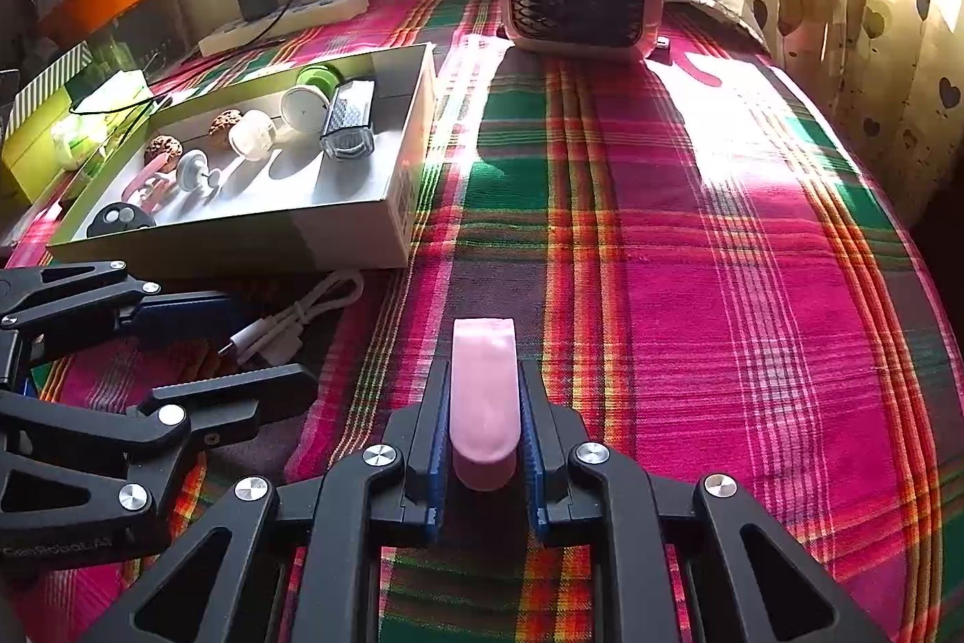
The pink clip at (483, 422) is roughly 1.7cm across.
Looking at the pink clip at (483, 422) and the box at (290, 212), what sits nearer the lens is the pink clip.
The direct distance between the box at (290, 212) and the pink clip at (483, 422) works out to 9.9cm.
